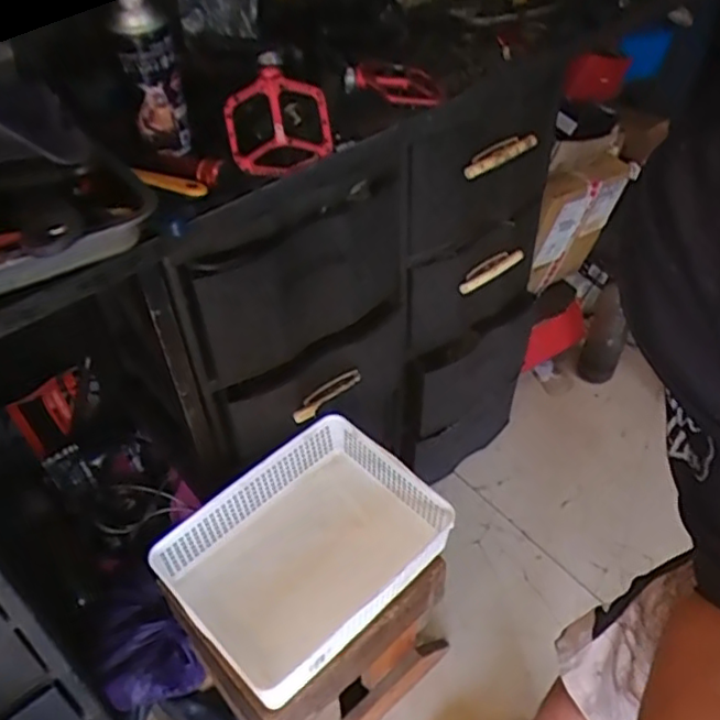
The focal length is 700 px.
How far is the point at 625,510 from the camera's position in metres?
1.408

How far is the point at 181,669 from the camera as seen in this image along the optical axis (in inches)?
44.34

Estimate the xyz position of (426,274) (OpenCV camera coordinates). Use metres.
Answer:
(0.102, -0.131, 1.067)

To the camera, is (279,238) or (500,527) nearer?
(279,238)

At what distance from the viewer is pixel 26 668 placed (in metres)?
0.914

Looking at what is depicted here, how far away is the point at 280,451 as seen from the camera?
0.964m

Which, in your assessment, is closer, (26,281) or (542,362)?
(26,281)

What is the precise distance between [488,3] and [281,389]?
2.657ft

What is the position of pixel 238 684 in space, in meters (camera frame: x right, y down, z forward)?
(-0.149, 0.397, 0.852)

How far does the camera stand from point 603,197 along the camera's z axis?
1439 mm

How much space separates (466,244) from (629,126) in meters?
0.716

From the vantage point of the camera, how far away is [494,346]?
4.250 feet

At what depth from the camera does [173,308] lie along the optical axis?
0.746 m

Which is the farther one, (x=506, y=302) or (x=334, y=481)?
(x=506, y=302)

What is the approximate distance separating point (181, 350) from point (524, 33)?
25.22 inches

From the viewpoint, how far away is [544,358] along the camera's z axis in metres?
1.634

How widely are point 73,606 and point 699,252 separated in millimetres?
1185

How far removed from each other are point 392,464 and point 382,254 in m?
0.284

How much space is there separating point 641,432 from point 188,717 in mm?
1070

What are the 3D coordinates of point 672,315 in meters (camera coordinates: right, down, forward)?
(0.126, -0.018, 0.280)

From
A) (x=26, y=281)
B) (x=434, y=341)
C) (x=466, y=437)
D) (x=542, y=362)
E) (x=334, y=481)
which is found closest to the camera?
(x=26, y=281)

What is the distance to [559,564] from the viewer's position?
136.0 centimetres

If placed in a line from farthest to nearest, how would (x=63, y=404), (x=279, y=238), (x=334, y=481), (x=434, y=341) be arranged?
(x=63, y=404) > (x=434, y=341) > (x=334, y=481) > (x=279, y=238)
